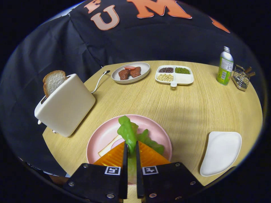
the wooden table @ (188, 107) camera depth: 239 mm
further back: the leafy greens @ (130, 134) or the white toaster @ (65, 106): the white toaster
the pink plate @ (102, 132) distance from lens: 219 mm
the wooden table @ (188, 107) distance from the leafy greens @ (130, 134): 194 mm
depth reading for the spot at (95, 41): 690 mm
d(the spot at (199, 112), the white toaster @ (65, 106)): 399 mm
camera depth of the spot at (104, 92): 412 mm
